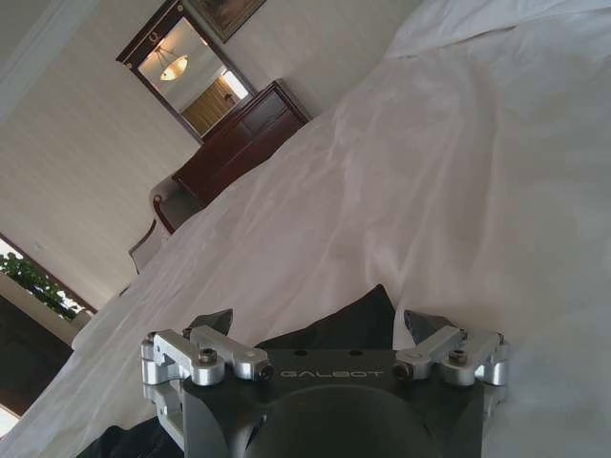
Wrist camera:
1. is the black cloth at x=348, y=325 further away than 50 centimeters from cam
No.
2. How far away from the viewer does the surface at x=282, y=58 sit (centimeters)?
316 centimeters.
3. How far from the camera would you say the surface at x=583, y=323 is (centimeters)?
14 centimeters.
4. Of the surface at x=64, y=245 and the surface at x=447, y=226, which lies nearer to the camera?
The surface at x=447, y=226.
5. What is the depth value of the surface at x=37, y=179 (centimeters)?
368 centimeters.
